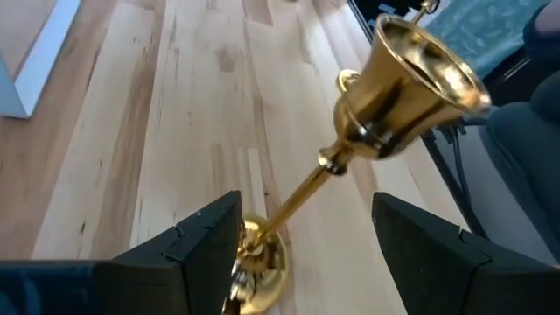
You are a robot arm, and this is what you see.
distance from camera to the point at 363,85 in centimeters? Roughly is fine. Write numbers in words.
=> eight centimetres
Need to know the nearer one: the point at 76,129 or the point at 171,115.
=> the point at 76,129
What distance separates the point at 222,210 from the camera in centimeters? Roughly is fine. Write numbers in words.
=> nine centimetres
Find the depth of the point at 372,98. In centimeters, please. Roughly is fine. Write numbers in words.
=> seven centimetres
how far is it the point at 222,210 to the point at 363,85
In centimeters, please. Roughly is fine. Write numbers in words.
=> five centimetres
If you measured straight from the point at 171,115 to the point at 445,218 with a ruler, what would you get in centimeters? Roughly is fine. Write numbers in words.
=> twenty-nine centimetres
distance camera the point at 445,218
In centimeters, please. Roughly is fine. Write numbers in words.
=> twenty-nine centimetres
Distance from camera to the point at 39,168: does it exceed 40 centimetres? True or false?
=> false
